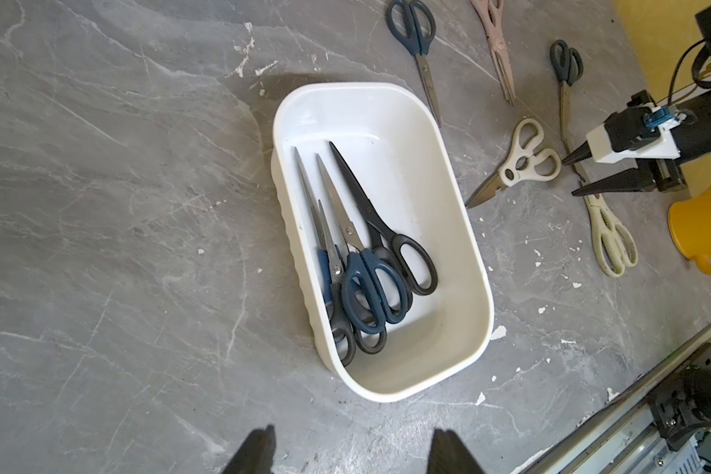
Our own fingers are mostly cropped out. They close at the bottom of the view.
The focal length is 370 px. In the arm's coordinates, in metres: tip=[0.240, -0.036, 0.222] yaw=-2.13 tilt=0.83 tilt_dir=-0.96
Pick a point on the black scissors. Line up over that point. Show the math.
Black scissors: pixel (393, 241)
Where the gripper would land: (238, 386)
Error right in the picture ~ 0.137 m
Error up in the picture ~ 0.124 m
Picture right, in the arm's axes = (cos(yaw), sin(yaw)) = (cos(-2.13), sin(-2.13)) = (-0.531, -0.848)
Picture up, in the arm's axes = (-sin(yaw), cos(yaw)) = (0.848, -0.531)
Move = error right * picture right + error up * picture up = 0.137 * (-0.531, -0.848) + 0.124 * (0.848, -0.531) = (0.032, -0.182) m
New position = tip + move = (0.240, -0.036) + (0.032, -0.182) = (0.272, -0.218) m
Distance to move = sqrt(0.032**2 + (-0.182)**2) = 0.185 m
Lined up before moving (within 0.02 m)? 0.185 >= 0.02, so no
